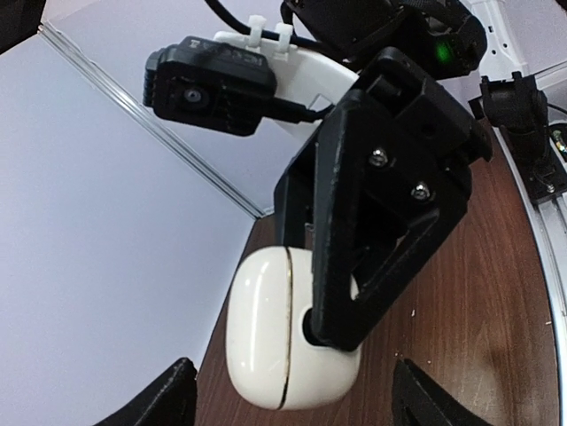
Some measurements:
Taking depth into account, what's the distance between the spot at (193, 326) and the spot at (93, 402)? 32.0 centimeters.
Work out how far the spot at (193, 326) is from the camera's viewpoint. 70.2 centimeters.
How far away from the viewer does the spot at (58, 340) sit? 45.8 centimeters.
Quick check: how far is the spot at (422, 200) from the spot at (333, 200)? 3.9 centimeters.
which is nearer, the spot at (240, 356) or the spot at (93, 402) The spot at (240, 356).
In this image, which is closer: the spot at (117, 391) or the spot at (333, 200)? The spot at (333, 200).
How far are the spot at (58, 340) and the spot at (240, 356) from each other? 63.7 centimeters.
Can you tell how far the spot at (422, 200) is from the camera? 10.6 centimeters.
